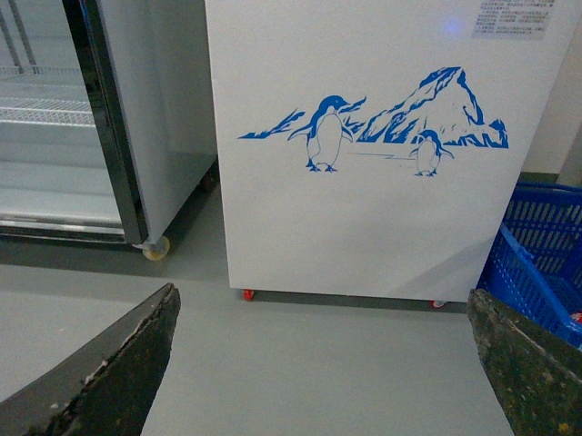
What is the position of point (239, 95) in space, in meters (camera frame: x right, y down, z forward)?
(-0.079, -0.198, 0.563)

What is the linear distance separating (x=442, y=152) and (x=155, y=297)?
580mm

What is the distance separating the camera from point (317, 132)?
0.582m

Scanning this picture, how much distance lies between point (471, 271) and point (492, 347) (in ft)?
2.269

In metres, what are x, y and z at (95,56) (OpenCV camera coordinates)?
(-0.315, -0.270, 0.582)

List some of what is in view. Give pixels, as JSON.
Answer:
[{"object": "fridge", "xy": [364, 228]}]

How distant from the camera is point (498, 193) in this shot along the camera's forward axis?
0.613 metres

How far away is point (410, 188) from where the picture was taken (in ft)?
2.028

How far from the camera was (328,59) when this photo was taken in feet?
1.716

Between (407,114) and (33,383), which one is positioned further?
(407,114)

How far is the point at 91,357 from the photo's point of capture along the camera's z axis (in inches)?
2.76

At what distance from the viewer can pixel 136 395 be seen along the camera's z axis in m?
0.079

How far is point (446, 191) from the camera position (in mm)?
617

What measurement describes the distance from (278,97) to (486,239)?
45.4 cm

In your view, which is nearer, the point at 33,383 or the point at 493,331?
the point at 33,383

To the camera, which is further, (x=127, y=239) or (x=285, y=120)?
(x=127, y=239)

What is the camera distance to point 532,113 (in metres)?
0.535

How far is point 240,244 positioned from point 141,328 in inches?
25.30
